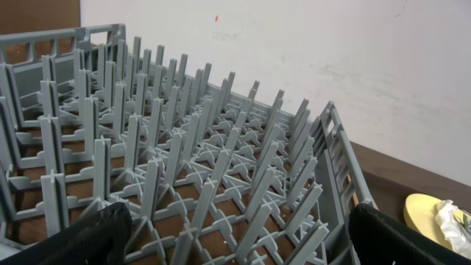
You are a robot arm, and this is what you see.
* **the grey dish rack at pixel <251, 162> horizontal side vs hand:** Right.
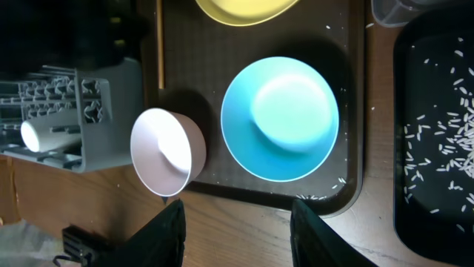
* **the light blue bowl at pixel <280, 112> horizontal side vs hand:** Right.
